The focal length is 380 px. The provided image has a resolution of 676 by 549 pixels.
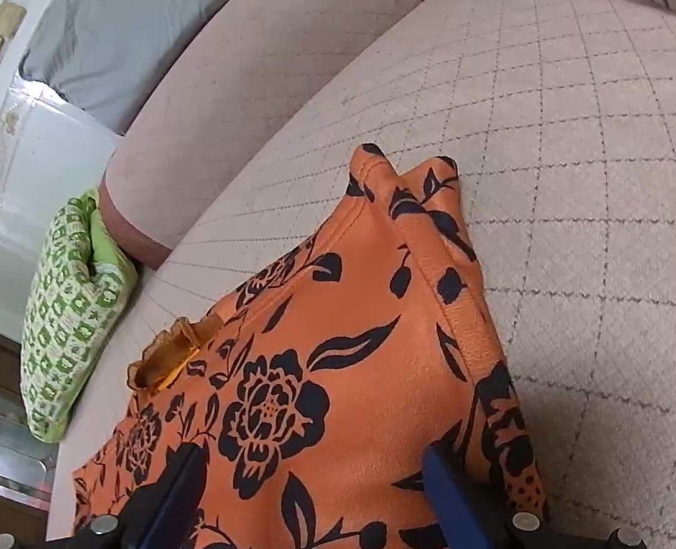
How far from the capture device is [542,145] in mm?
180

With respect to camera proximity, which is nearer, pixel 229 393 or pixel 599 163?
pixel 599 163

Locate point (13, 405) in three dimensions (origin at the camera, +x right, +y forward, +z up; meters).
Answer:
(-1.088, 0.882, -0.388)

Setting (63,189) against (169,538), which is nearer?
(169,538)

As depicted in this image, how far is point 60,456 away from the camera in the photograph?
739 millimetres

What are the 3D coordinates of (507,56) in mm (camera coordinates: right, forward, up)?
(133, 243, 176)

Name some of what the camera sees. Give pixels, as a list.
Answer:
- couch seat [645, 216]

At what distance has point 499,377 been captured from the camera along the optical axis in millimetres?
117

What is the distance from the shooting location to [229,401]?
20.3 centimetres

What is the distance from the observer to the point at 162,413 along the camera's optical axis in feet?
0.859

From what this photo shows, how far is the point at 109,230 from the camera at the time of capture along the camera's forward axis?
699mm

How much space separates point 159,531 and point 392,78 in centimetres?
41.2

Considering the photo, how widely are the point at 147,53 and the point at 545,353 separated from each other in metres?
0.780

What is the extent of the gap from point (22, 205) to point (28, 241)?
0.435 feet

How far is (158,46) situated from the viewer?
0.572 metres

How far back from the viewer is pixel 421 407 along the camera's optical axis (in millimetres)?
128

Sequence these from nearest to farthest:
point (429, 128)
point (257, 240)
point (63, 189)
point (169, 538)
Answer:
point (169, 538), point (429, 128), point (257, 240), point (63, 189)

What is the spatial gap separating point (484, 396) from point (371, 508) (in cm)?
5.6
